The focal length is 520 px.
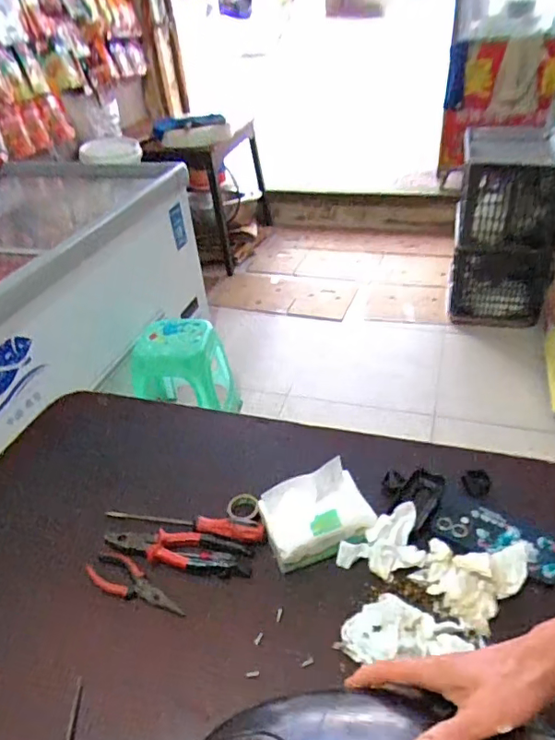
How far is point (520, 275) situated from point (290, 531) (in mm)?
2183

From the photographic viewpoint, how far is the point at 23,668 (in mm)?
642

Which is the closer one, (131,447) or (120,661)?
(120,661)

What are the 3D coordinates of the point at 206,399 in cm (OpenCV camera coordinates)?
(-25.3, 10.6, 183.8)

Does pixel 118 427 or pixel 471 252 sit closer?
pixel 118 427

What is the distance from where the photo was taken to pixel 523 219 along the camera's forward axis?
7.745 feet

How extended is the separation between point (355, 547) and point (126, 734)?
0.340 m

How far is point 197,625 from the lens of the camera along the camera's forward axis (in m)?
0.642

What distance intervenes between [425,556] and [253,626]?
0.231m

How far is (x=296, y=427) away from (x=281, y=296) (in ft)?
6.108

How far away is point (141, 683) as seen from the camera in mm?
616

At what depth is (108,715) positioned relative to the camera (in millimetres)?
599

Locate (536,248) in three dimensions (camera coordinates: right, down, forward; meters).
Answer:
(1.234, -0.578, 2.475)

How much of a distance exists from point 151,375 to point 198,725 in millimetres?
1338

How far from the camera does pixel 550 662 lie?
39.3 cm

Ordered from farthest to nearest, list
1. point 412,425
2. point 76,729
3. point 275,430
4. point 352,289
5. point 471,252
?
point 352,289, point 471,252, point 412,425, point 275,430, point 76,729

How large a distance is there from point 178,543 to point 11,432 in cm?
92.3

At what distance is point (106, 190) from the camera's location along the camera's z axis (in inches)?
98.69

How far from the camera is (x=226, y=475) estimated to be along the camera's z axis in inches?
36.62

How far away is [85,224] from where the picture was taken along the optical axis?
261.8 cm

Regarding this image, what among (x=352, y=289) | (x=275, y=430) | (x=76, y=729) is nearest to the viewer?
(x=76, y=729)

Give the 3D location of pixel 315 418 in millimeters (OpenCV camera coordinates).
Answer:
(155, 196, 2098)

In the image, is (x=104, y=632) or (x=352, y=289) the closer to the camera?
(x=104, y=632)
